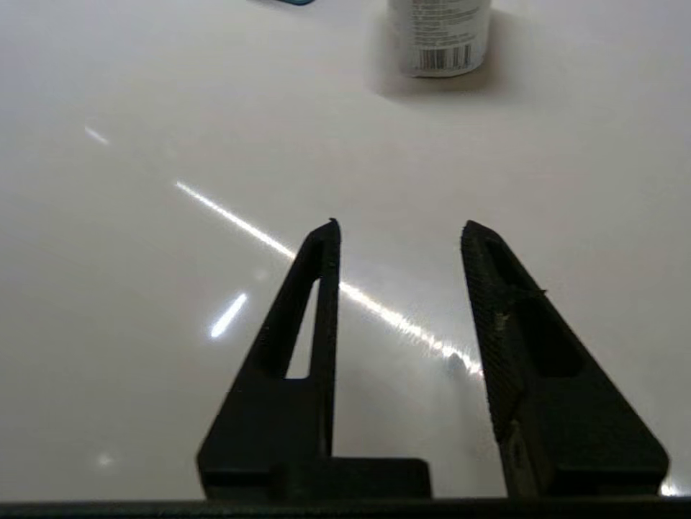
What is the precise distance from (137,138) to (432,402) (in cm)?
21.7

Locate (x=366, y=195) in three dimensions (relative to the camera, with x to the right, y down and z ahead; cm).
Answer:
(1.0, -3.0, 22.4)

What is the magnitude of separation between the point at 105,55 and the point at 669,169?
33.3cm

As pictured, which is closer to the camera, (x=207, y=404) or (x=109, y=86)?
(x=207, y=404)

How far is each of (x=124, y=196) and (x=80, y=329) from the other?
7.3cm

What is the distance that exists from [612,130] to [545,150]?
0.032 meters

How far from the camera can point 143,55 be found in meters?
0.305

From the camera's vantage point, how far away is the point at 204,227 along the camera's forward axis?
0.774 ft

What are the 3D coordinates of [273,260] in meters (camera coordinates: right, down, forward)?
(-0.033, 0.001, 0.219)

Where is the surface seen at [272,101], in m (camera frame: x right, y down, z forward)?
(-0.040, -0.087, 0.264)

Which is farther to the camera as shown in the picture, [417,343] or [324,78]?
[324,78]

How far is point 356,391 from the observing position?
18.5cm

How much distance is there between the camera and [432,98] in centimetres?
24.3

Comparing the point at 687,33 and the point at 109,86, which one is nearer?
the point at 687,33

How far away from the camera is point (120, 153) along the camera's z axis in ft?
0.889

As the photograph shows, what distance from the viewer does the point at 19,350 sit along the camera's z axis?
22.7 centimetres

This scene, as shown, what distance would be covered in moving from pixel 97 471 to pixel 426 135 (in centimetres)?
20.7

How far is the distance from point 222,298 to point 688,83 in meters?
0.239

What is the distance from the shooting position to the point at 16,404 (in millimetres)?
215

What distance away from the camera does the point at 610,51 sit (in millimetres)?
232

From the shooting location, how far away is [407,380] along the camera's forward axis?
183 mm
